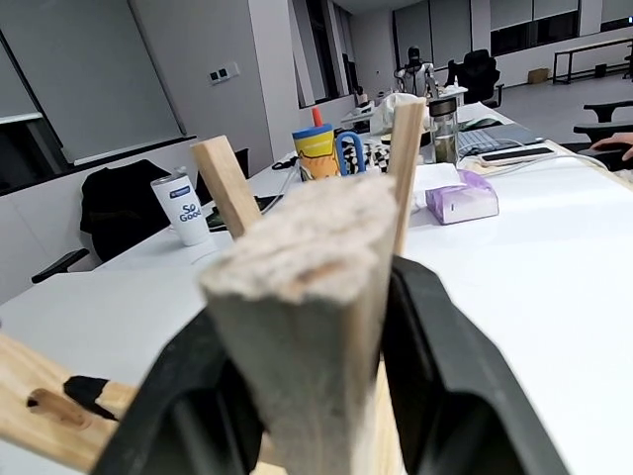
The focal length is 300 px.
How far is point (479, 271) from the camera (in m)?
0.40
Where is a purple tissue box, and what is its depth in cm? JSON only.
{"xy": [469, 202], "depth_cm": 52.6}
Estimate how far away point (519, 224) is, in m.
0.49
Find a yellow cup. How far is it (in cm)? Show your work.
Position in the image: (315, 143)
Edges: (298, 156), (335, 149)
Apparent size = √((335 - 298)² + (156 - 149)²) = 38 px
Actual size ≈ 7.5 cm
Distance = focal length · actual size / apparent size = 300 · 7.5 / 38 = 59.2 cm
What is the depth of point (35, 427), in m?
0.14
